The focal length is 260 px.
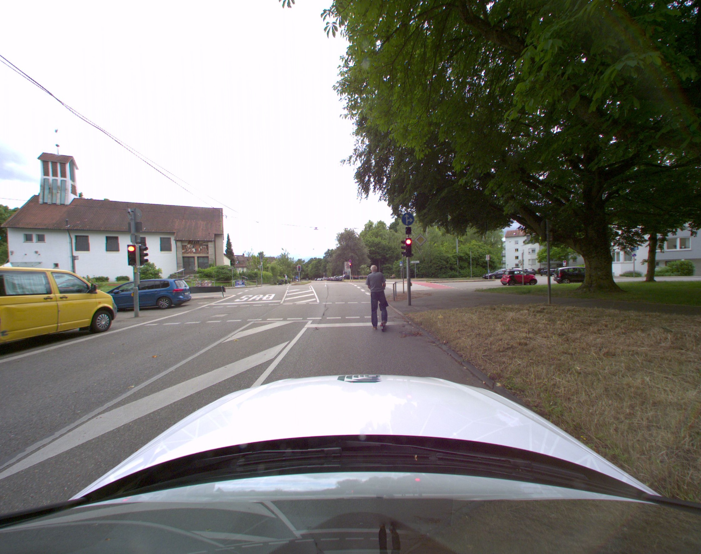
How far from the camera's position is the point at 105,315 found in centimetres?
817

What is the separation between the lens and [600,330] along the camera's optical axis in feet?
16.1

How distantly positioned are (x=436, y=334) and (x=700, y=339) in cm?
392

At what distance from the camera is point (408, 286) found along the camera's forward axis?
85.8ft

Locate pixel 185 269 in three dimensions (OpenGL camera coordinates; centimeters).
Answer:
(-2726, 89, -4208)

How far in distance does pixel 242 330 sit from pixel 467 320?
6.10 metres

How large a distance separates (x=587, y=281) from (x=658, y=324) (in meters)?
8.81

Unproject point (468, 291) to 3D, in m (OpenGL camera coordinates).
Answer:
(7.57, -1.09, -17.66)

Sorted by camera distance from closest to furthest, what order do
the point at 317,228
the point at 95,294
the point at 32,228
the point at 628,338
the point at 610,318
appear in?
the point at 628,338 < the point at 610,318 < the point at 95,294 < the point at 317,228 < the point at 32,228

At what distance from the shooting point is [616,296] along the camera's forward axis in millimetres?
9924

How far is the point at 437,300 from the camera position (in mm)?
13269

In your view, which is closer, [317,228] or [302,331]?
[302,331]

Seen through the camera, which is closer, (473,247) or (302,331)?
(302,331)

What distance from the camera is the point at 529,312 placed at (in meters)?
7.07

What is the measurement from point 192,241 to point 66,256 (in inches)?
612

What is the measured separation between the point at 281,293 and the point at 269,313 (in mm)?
10343

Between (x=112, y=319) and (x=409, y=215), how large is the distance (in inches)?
459

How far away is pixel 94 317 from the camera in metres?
7.79

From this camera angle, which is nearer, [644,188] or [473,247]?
[644,188]

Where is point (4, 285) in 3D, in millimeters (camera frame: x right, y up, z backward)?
(-7612, -213, -5687)

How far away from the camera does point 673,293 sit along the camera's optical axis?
33.6ft

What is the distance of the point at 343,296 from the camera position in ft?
59.4

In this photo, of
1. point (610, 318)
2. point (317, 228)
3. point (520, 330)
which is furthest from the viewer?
point (317, 228)
